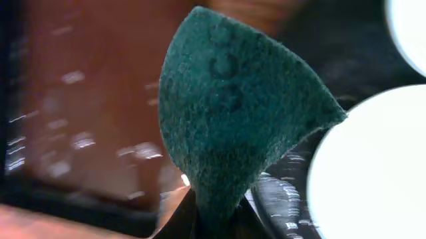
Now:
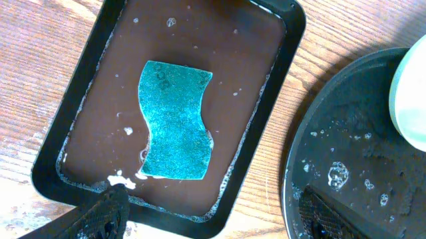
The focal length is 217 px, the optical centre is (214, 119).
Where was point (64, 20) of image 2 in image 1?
out of view
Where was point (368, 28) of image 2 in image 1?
out of view
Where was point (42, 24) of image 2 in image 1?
out of view
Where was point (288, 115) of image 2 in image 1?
hidden
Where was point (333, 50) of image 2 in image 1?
out of view
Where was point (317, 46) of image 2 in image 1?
out of view
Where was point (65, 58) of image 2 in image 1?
out of view
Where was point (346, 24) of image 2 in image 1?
out of view
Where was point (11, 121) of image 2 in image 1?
out of view
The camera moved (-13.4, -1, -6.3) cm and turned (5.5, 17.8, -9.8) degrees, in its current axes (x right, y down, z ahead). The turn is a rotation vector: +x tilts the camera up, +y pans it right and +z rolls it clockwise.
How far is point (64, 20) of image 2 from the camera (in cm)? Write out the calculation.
Same point in image 1: out of view, so can't triangulate
Depth by eye ≈ 21.7 cm
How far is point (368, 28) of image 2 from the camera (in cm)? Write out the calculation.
Same point in image 1: out of view, so can't triangulate
Depth by eye ≈ 29.4 cm
